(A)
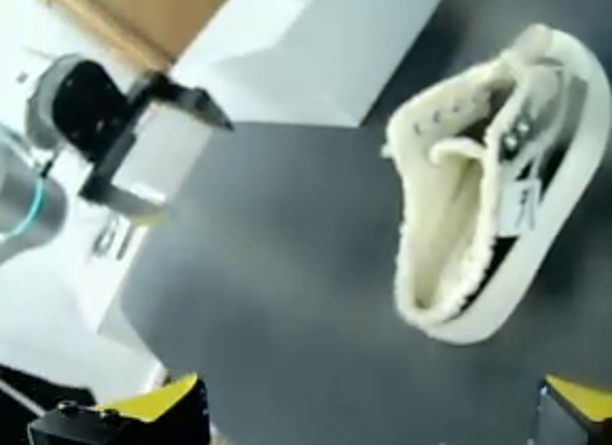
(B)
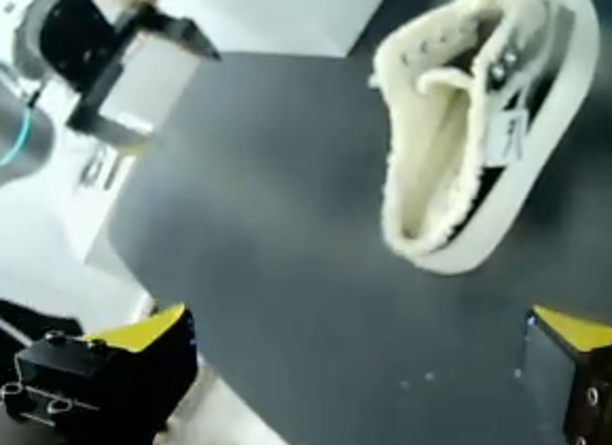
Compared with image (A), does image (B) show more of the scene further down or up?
Down.
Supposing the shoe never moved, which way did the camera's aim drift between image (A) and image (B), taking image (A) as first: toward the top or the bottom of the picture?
The bottom.
